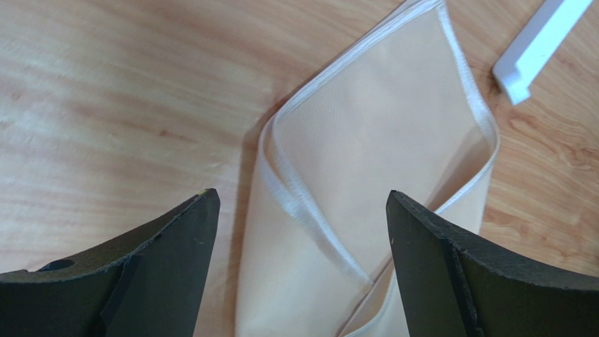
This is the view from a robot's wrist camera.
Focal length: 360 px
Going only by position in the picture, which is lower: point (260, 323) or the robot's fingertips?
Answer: point (260, 323)
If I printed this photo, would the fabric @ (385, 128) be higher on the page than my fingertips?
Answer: yes
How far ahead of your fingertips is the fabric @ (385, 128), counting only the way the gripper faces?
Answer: ~10.4 centimeters
